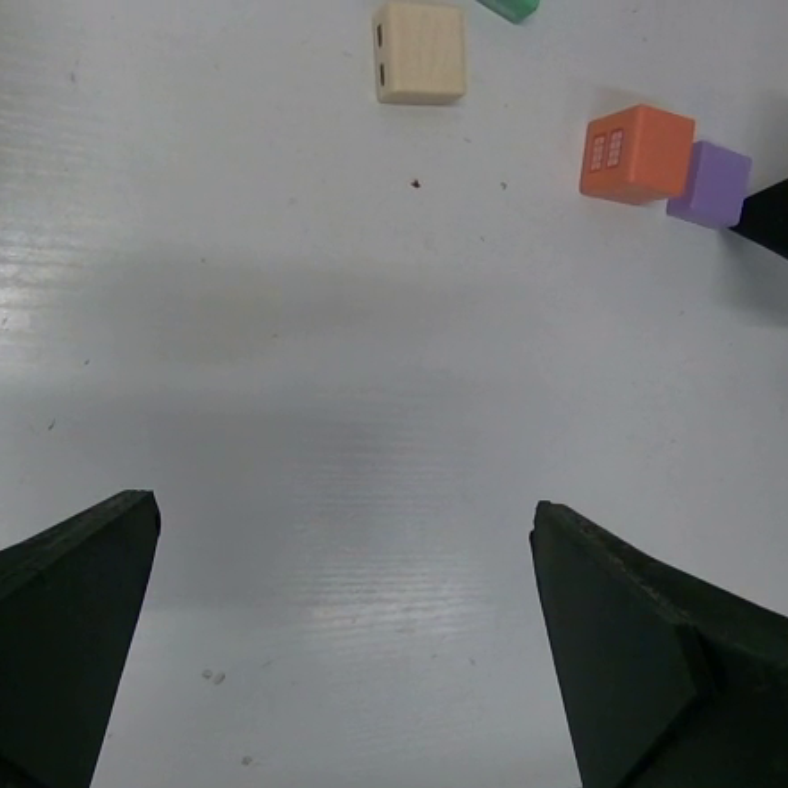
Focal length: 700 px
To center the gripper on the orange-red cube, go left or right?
right
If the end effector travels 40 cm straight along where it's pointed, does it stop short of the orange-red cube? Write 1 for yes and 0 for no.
0
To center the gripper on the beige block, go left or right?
right
